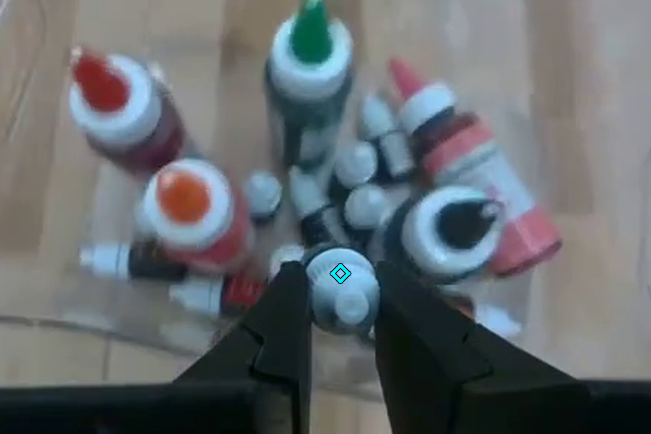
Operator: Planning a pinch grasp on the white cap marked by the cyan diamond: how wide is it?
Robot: 1.3 cm
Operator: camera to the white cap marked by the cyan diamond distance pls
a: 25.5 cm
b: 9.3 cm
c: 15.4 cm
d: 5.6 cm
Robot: b: 9.3 cm
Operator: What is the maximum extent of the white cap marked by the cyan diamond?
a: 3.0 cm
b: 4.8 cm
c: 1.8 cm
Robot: c: 1.8 cm
